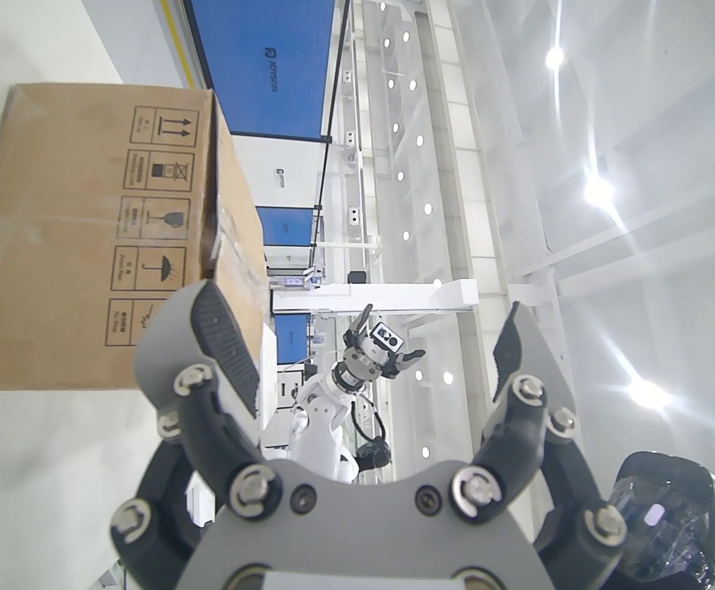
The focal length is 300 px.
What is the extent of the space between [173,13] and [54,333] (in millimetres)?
2762

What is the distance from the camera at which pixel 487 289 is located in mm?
5132

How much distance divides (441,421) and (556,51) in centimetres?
648.0

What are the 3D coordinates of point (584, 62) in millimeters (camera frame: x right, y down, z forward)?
(2990, -3078, 3520)

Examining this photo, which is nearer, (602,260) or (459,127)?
(602,260)

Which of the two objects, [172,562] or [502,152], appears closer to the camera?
[172,562]

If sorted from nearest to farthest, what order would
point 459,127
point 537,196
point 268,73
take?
point 268,73, point 537,196, point 459,127

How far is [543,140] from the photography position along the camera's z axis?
4.268 metres

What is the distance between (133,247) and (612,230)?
4.697 m

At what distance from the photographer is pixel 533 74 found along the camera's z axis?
4.258 m

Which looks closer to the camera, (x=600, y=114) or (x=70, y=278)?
(x=70, y=278)

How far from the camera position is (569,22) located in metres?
3.625

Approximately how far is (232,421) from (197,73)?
10.672ft

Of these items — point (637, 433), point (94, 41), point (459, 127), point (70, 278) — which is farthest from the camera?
point (459, 127)

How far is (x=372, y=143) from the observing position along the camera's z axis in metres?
6.936

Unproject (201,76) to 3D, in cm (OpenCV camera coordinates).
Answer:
(-134.4, -186.5, 245.1)

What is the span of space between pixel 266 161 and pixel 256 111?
0.750 metres

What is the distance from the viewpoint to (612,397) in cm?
338.1

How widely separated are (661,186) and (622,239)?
2.350ft

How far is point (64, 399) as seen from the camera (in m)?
0.293

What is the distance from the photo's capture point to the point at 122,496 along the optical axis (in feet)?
1.273

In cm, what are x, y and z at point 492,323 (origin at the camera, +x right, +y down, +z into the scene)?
(236.5, 50.3, 512.7)

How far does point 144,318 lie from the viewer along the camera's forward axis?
0.207 m
